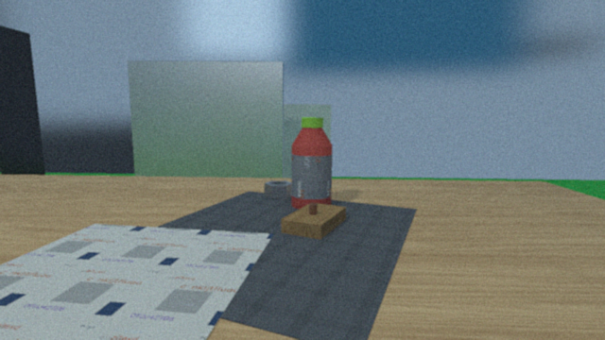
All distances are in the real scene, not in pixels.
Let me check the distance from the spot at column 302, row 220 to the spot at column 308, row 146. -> ~11.8 cm
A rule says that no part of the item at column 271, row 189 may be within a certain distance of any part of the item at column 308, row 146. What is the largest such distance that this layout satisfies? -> ~2.2 cm
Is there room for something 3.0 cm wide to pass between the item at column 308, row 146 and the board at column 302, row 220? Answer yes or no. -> no
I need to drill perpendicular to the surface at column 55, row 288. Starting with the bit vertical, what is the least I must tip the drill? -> ~0°
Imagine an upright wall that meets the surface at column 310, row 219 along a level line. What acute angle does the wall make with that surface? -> ~87°
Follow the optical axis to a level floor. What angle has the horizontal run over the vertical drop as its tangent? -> ~81°
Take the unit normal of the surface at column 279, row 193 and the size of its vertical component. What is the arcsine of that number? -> ~0°
